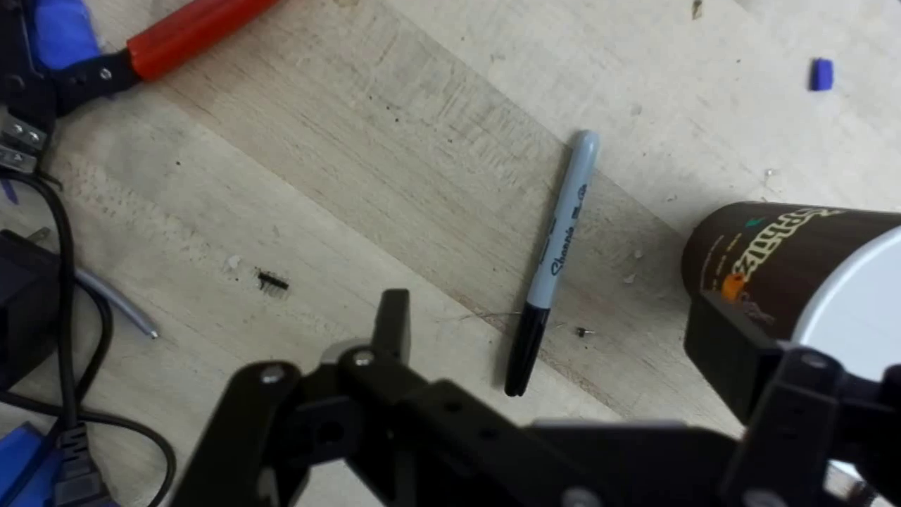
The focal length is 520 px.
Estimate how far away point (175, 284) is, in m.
0.255
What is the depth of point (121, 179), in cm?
24.3
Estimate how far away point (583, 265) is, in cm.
25.8
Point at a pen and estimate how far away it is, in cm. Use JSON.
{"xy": [562, 232], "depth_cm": 24.2}
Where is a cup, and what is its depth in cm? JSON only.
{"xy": [759, 258], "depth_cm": 19.1}
